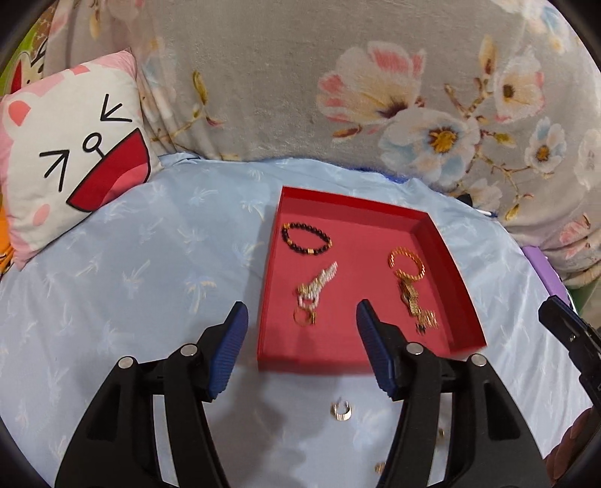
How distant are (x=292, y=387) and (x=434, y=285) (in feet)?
0.791

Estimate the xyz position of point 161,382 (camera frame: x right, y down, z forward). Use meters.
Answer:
(-0.050, 0.049, 0.060)

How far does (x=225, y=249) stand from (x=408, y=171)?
1.315 feet

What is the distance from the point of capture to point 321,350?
21.2cm

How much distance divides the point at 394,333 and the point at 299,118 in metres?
0.402

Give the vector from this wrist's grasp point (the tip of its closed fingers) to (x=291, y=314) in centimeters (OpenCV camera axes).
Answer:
(-1.0, 4.0, 10.4)

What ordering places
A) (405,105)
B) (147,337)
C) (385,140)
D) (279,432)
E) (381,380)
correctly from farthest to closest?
(385,140)
(405,105)
(147,337)
(279,432)
(381,380)

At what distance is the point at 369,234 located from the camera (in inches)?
13.72

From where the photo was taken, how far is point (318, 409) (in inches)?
6.49

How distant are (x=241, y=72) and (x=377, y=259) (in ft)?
1.247

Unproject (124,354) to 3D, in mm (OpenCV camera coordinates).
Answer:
(-173, 109, 158)

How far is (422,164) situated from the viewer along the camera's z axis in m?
0.422

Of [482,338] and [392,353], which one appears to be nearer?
[392,353]

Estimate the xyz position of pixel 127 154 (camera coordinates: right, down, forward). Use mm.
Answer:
(-305, -157, 299)

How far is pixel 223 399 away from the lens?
0.516 ft

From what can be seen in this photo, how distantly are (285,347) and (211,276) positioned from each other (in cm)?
11.6

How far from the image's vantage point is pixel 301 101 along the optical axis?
354 millimetres

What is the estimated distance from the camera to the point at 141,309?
0.199 metres

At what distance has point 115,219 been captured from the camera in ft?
0.922

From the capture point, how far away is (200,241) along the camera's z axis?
0.920 ft

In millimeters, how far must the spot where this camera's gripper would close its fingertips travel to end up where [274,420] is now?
119

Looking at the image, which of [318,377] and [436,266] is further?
[436,266]

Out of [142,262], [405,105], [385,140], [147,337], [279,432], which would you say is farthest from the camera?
[385,140]

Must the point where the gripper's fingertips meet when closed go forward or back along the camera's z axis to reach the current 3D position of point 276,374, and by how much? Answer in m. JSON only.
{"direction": "forward", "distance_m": 0.053}

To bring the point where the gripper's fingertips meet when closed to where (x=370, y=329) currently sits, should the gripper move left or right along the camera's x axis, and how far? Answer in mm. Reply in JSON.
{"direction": "right", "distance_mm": 30}

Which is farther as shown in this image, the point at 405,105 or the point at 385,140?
the point at 385,140

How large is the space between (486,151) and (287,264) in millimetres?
484
